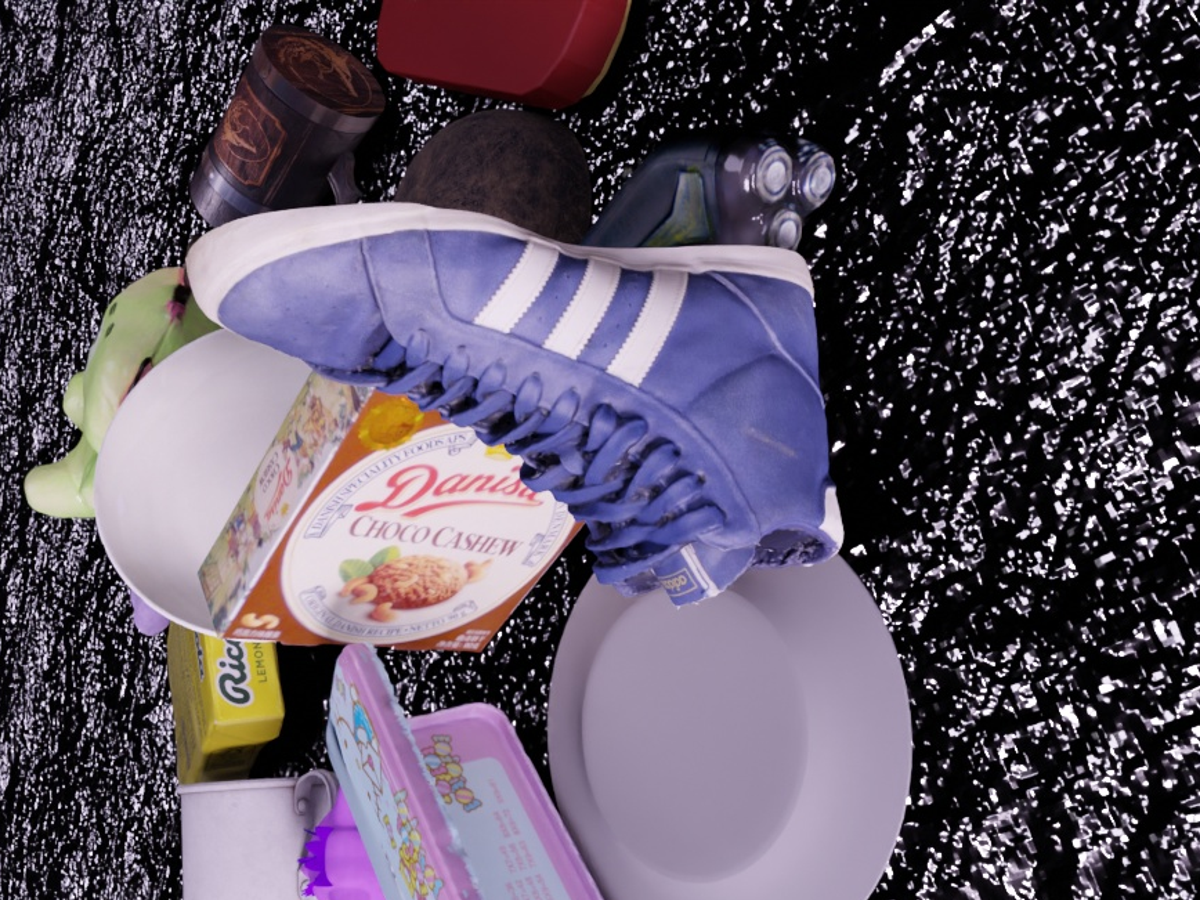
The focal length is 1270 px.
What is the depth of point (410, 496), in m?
0.522
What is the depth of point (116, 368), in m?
0.793
